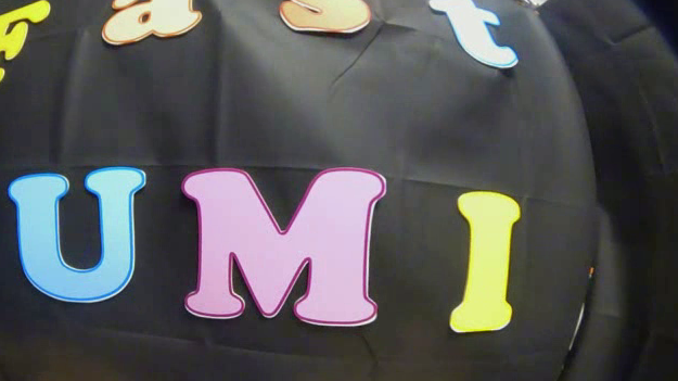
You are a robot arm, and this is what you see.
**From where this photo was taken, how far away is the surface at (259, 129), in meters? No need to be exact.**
About 0.62m.

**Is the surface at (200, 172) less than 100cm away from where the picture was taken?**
Yes.

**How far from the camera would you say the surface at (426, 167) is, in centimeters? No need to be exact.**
About 67cm.

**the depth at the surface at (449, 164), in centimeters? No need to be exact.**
About 68cm.

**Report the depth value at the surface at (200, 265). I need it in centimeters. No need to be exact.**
About 56cm.

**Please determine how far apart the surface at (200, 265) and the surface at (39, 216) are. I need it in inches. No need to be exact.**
About 15in.

